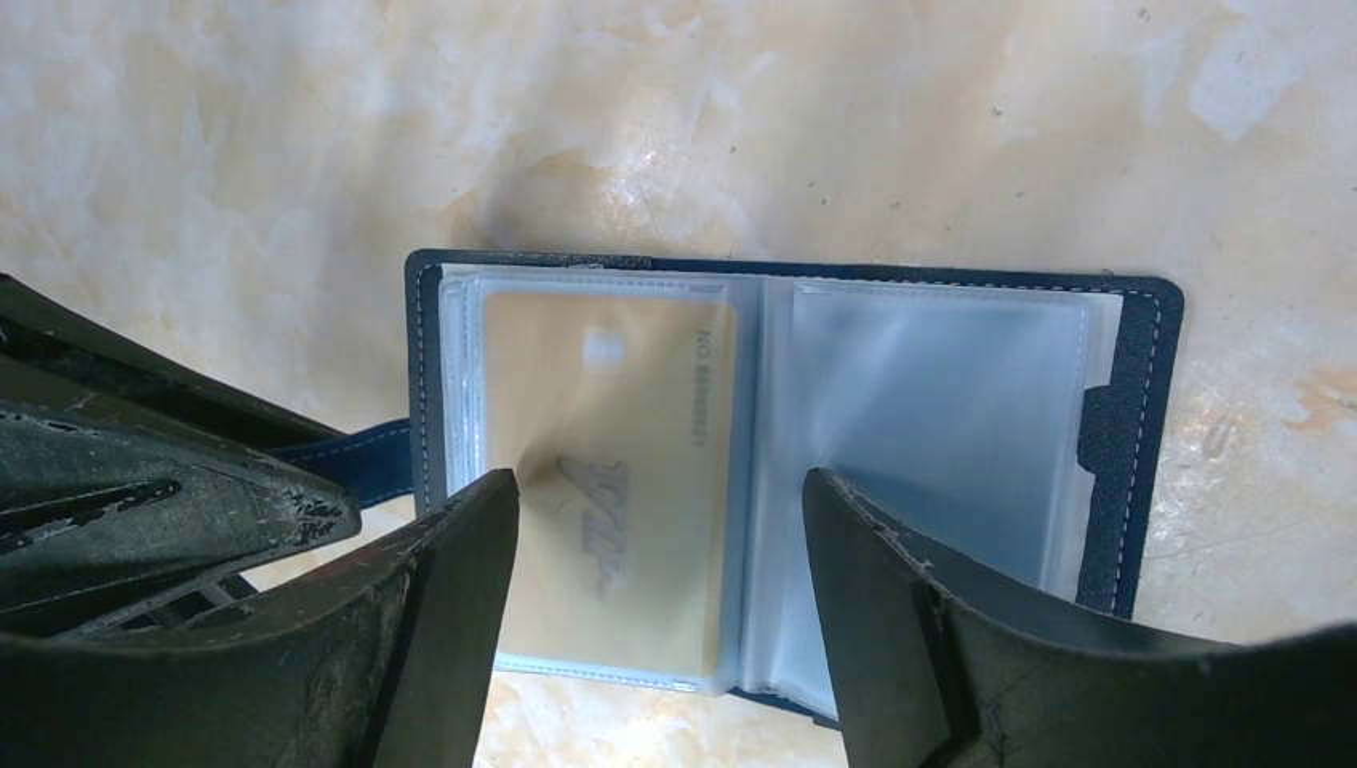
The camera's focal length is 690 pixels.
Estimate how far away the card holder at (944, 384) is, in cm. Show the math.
Real size: about 15.6 cm
Opposite edges: (421, 476), (1147, 502)
Size in pixels = sqrt((1147 - 421)^2 + (502 - 476)^2) = 726 px
Distance from the camera = focal length * real size / size in pixels = 690 * 15.6 / 726 = 14.8 cm
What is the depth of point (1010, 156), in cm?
12.8
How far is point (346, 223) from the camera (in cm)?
19.3
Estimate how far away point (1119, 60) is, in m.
0.119
